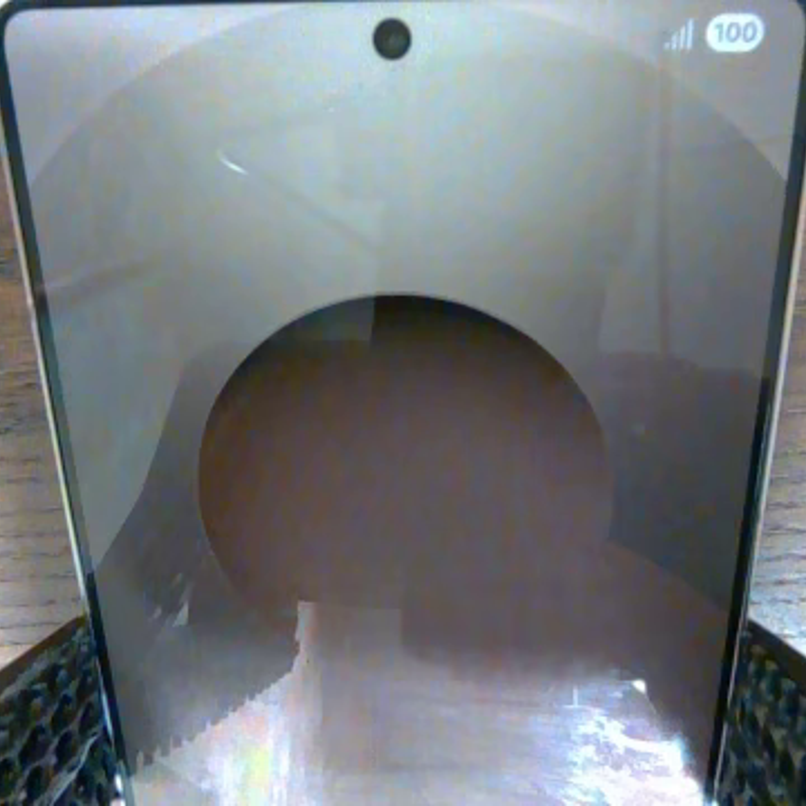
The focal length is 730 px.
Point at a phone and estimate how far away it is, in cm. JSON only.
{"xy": [413, 222], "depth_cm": 7.0}
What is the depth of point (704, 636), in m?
0.085
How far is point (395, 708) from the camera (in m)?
0.088
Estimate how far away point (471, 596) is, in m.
0.084
